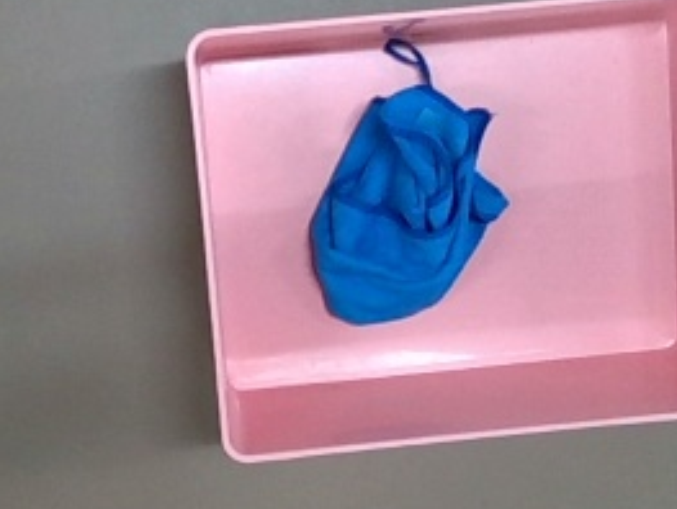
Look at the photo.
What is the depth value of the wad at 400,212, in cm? around 61.7cm
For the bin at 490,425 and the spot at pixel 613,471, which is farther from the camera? the spot at pixel 613,471
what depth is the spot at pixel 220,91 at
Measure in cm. around 62.7cm
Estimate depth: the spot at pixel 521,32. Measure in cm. around 65.5cm
